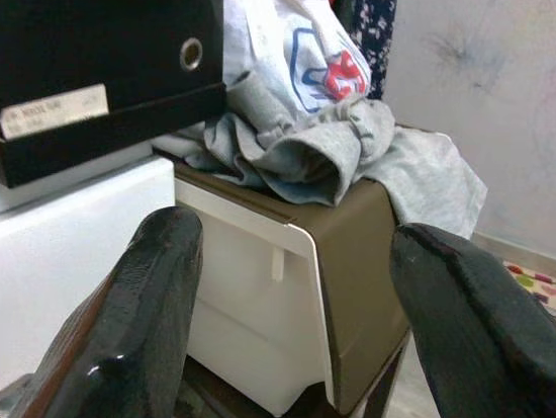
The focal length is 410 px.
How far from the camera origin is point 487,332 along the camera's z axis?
0.06 metres

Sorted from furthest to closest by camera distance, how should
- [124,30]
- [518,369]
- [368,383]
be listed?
[368,383] > [124,30] > [518,369]

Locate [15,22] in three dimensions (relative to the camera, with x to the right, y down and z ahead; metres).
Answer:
(-0.144, -0.102, 0.223)

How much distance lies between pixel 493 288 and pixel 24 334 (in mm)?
345

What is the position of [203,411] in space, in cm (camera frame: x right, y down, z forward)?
(-11.0, 29.9, 60.8)

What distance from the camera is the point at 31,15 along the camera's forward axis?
22.8cm

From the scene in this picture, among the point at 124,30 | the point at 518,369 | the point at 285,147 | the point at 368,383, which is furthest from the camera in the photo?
the point at 368,383

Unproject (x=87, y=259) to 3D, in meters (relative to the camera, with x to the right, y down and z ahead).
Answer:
(-0.158, 0.042, 0.338)

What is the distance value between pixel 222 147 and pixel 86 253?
0.16 metres

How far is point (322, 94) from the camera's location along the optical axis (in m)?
0.52

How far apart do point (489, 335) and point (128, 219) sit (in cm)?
33.9

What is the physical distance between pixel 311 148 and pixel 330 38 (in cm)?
21.7

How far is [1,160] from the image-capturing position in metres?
0.24

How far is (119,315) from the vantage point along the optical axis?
0.197 feet

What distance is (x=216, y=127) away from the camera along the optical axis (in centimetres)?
41.1

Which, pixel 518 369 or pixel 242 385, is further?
pixel 242 385

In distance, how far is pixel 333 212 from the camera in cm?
36.3

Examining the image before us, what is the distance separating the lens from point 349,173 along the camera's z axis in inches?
13.90

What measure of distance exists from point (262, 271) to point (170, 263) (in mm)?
314

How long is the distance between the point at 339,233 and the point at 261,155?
0.10 meters

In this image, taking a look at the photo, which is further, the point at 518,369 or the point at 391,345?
the point at 391,345

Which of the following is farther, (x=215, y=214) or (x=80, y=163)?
(x=215, y=214)

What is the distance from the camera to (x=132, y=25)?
28.4cm
